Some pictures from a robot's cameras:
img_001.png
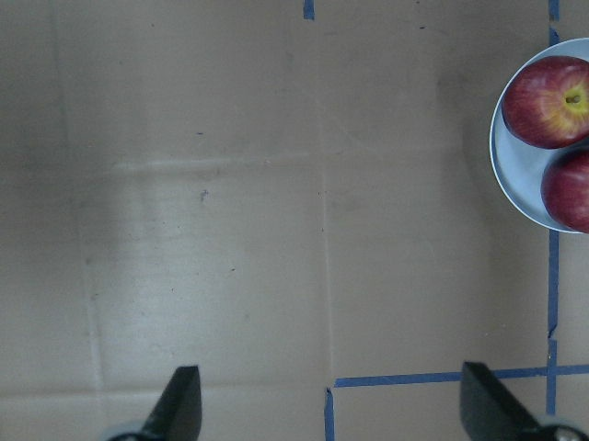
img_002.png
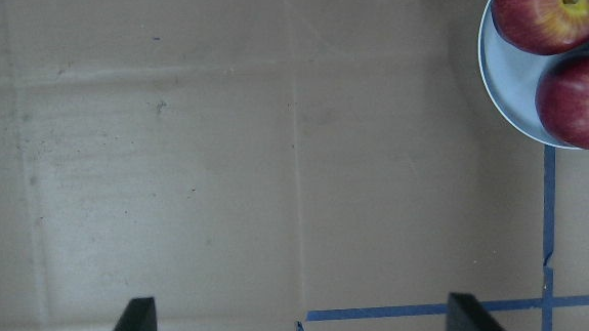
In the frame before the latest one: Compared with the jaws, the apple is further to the right in the image.
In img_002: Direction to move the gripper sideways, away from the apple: left.
